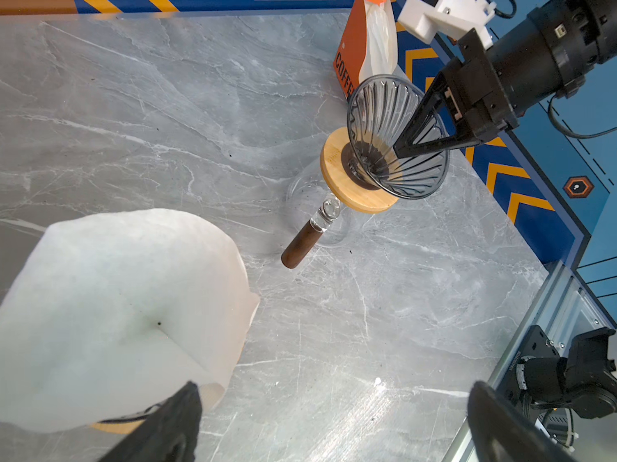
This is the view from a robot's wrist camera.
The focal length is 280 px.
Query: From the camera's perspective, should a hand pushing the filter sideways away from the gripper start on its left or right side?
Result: right
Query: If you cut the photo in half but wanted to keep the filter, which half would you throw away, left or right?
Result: right
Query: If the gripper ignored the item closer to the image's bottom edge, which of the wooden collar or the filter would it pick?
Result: the wooden collar
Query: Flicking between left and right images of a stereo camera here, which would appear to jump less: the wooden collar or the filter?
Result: the wooden collar
